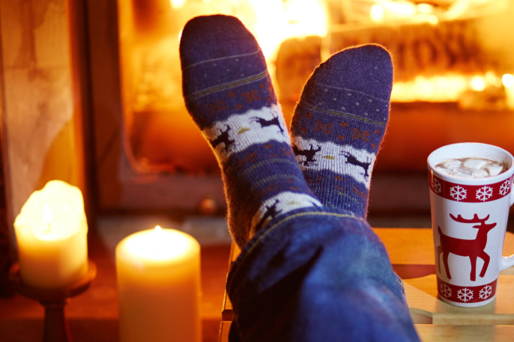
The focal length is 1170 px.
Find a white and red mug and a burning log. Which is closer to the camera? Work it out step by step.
White and red mug: pixel (476, 224), depth: about 95.2 cm
Burning log: pixel (412, 49), depth: about 145.7 cm
Compare the depths: 95.2 < 145.7
Closer to the camera: white and red mug
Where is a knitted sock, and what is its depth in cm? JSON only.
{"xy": [240, 123], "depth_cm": 109.9}
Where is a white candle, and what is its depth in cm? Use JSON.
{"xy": [159, 299], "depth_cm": 123.3}
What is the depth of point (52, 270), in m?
1.225
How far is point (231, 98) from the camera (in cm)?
112.8
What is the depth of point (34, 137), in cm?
135.8
